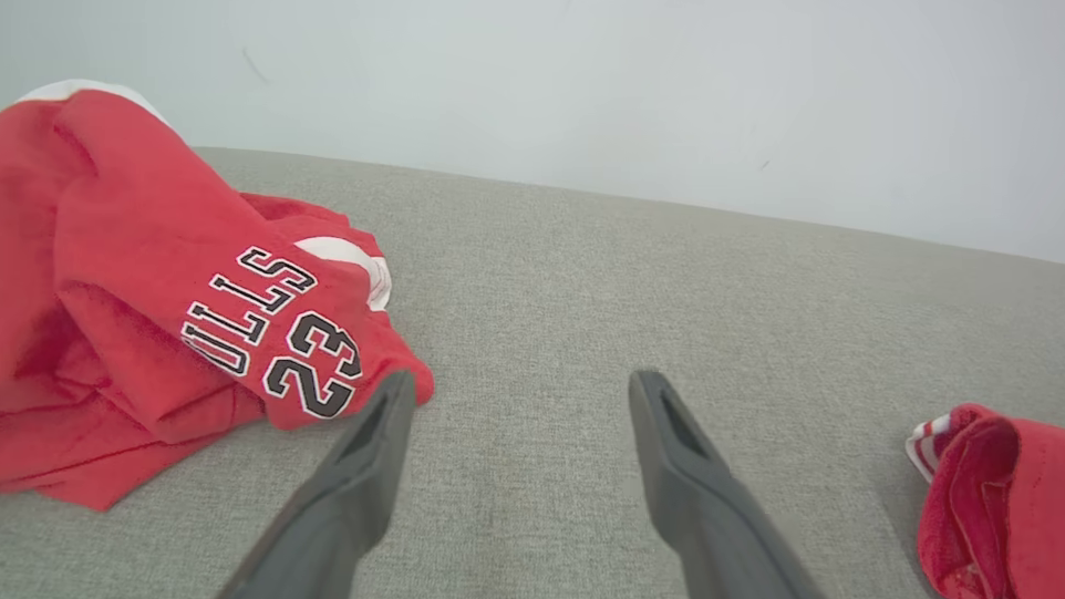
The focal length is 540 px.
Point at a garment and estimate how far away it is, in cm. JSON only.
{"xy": [121, 308], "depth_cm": 18.0}
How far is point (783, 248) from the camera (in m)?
0.41
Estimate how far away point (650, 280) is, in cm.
34.0
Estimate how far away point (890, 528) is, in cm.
23.0
